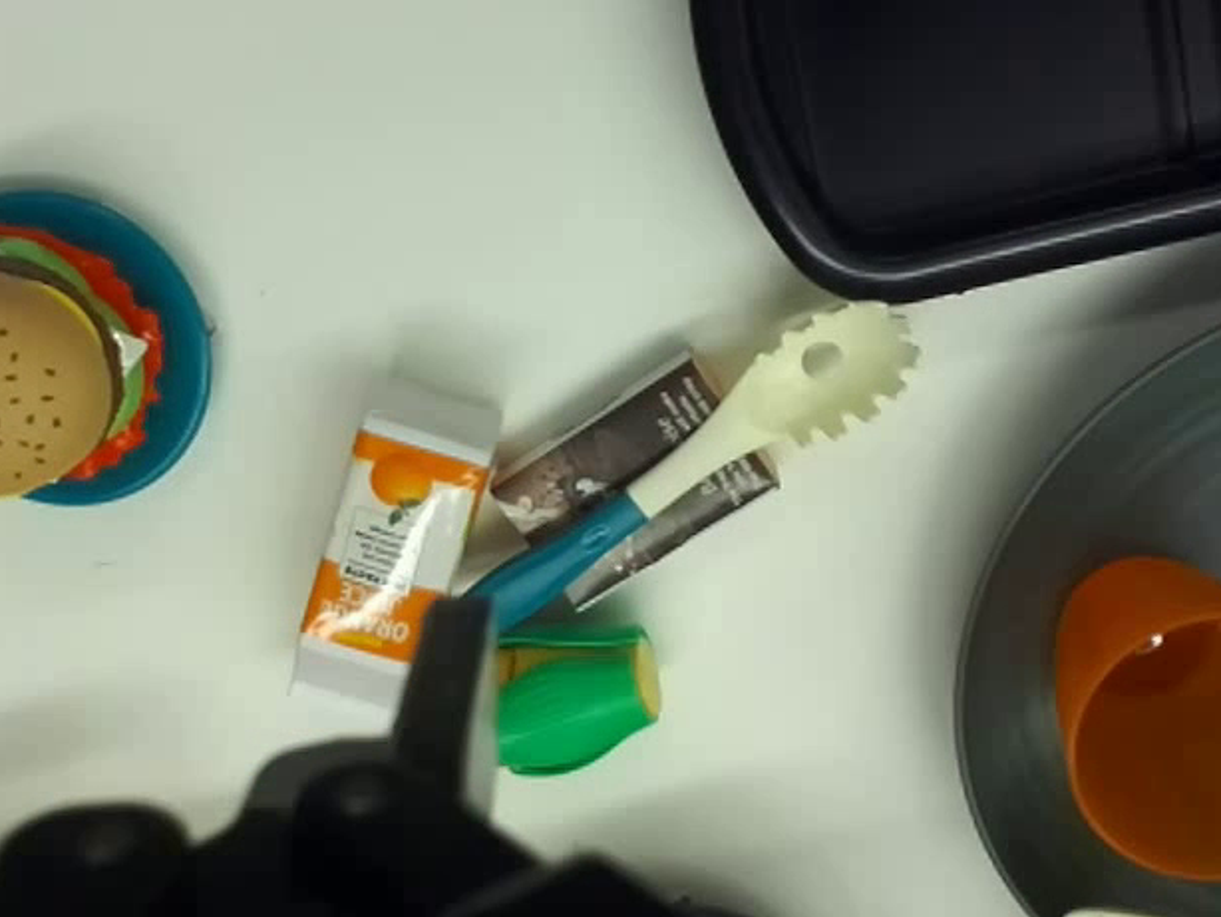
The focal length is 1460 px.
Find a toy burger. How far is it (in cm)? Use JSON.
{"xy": [32, 345], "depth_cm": 39.0}
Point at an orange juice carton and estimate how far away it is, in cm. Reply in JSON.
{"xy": [396, 530], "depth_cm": 41.7}
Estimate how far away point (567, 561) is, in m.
0.430
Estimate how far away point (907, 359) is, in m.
0.417
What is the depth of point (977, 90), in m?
0.418
